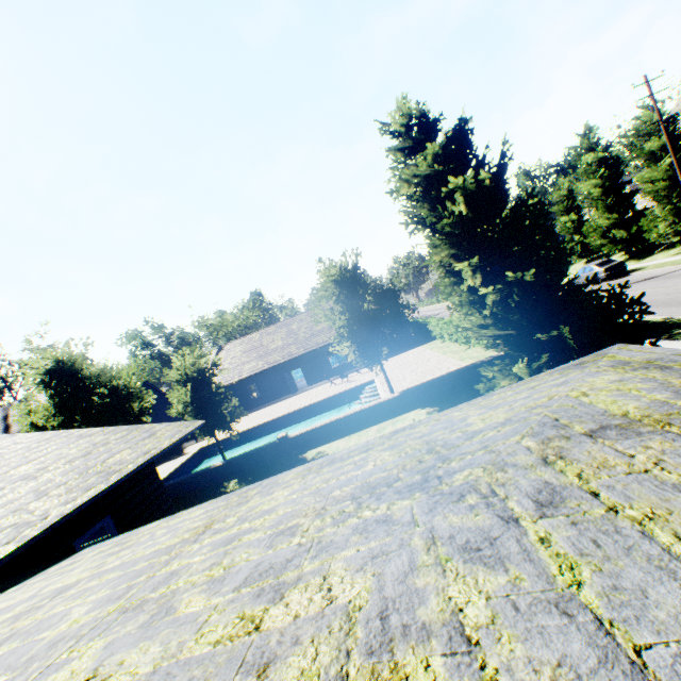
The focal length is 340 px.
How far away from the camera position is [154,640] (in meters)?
1.48

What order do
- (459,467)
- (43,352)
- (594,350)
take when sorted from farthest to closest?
(43,352)
(594,350)
(459,467)

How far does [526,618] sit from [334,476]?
243 centimetres

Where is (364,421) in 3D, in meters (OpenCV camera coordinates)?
(1.09, 3.71, 15.52)

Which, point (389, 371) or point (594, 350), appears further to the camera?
point (389, 371)

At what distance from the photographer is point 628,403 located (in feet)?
8.16

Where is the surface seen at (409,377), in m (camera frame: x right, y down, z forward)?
(4.34, 2.32, 21.52)

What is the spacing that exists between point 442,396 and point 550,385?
39.6 feet

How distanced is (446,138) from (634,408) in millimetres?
9978

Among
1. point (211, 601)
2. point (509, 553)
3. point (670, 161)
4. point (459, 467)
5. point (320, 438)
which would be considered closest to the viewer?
point (509, 553)

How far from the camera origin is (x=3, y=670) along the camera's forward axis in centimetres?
177

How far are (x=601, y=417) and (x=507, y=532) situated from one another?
1474mm

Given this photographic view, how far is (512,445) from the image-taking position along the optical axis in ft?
7.15

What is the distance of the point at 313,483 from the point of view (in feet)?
11.0

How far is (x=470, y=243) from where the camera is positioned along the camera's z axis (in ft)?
32.7

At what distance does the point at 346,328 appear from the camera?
15188 mm

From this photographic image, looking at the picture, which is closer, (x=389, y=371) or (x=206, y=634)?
(x=206, y=634)

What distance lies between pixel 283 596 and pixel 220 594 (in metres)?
0.47

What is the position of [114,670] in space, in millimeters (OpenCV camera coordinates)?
(-901, 1316, 1356)

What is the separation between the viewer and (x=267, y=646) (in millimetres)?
1134

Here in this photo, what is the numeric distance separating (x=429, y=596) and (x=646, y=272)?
104 ft

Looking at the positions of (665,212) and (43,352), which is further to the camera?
(665,212)

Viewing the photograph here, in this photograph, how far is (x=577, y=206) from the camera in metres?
35.1
